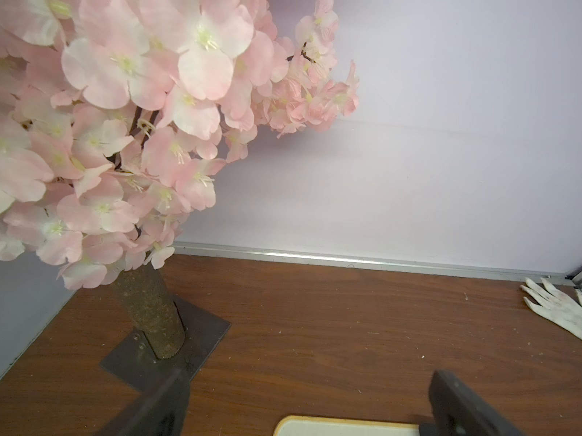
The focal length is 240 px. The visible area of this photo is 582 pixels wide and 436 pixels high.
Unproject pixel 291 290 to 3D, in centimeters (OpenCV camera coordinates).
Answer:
(0.3, 14.1, 49.7)

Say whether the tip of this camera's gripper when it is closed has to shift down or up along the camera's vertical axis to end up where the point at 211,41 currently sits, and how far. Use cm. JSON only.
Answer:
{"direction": "up", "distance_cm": 12.4}

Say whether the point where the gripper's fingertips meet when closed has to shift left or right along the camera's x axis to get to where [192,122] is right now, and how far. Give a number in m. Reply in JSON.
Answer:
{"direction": "left", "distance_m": 0.054}

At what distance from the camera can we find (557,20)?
30.8 centimetres

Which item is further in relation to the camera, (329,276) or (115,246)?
(329,276)

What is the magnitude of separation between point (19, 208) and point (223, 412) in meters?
0.323

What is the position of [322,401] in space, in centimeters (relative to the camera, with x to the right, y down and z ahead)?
(4.8, 25.4, 34.6)

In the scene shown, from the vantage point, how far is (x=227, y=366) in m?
0.382

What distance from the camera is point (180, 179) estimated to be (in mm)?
150

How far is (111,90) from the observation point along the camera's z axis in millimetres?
118

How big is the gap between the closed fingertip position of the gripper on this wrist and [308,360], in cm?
34.3

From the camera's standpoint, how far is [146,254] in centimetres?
24.0

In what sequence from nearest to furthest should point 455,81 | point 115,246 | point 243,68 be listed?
1. point 243,68
2. point 115,246
3. point 455,81

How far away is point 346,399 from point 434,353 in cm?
17.8

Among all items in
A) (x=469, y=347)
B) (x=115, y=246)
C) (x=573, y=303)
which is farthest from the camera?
(x=573, y=303)

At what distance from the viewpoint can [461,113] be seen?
37.9 centimetres

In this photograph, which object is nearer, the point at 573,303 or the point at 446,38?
the point at 446,38

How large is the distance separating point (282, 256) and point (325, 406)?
286 mm

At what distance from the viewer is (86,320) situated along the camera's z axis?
43.4 centimetres

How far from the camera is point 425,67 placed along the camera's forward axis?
0.350 m

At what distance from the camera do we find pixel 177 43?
0.354 ft

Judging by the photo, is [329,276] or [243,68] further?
[329,276]

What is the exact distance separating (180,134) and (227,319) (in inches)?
14.83

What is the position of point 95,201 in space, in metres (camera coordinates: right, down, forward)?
(-0.128, -0.009, 0.171)

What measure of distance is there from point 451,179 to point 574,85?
19.5 cm

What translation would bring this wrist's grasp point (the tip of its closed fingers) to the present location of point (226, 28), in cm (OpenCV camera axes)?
(-3.3, -12.8, 1.4)

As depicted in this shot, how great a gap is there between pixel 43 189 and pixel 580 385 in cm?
71.1
